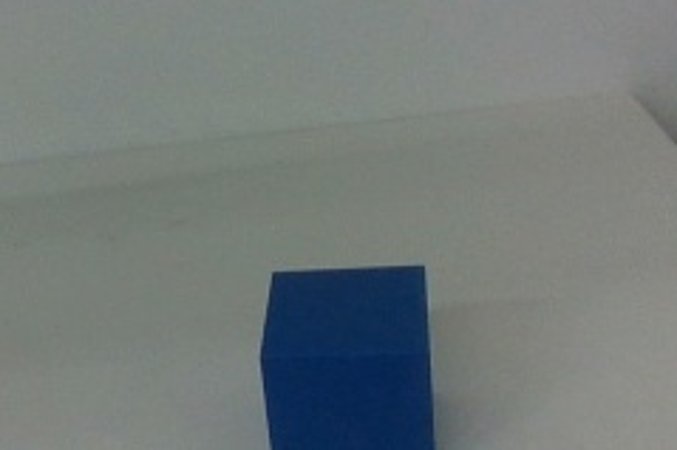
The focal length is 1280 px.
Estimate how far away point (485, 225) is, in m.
0.537
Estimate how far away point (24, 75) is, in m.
0.624
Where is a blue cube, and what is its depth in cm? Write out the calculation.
Position in the image: (349, 380)
Endpoints: (265, 383), (432, 376)
Span in pixels = √((432 - 265)² + (383 - 376)²) = 167 px
Real span ≈ 4.8 cm
Depth = focal length · real span / span in pixels = 1280 · 4.8 / 167 = 36.8 cm
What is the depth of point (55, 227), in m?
0.581
